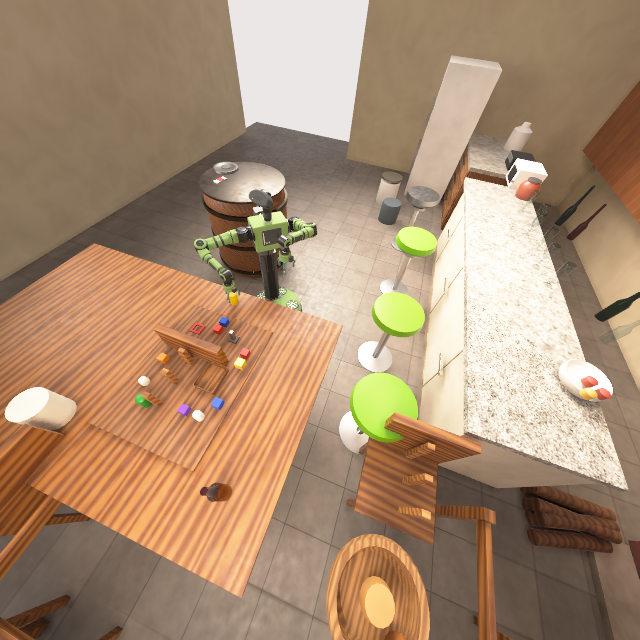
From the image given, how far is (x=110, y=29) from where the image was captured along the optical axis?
3162mm

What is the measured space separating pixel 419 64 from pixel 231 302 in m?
5.403

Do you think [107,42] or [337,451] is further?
[107,42]

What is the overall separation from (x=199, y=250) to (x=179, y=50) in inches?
191.14

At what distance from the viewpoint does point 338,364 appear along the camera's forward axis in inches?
102.78

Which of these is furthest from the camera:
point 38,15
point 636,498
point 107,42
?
point 107,42

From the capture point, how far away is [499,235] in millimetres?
2477

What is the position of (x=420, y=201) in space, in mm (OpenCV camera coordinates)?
(1294, -1526, 3153)

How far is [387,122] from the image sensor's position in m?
4.962

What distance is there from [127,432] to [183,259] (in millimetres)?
2603

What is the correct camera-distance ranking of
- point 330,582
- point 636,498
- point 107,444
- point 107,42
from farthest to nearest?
point 107,42 → point 636,498 → point 107,444 → point 330,582

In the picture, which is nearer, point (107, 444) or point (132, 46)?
point (107, 444)

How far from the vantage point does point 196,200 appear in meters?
4.255

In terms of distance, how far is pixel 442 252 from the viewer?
3399mm

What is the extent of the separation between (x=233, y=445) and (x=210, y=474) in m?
0.168

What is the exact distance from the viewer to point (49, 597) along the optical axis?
1.532m

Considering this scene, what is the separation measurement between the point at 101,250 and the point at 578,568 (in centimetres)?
462.1

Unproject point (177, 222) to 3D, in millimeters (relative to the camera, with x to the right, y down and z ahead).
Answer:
(-2242, -1534, 3853)

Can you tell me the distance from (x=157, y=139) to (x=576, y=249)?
7393 mm

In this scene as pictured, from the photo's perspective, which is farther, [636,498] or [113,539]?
[636,498]

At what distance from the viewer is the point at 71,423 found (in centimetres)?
140.5

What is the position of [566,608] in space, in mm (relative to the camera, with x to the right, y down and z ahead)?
(1674, 1959, 1663)

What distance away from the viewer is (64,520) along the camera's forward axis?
1.562m
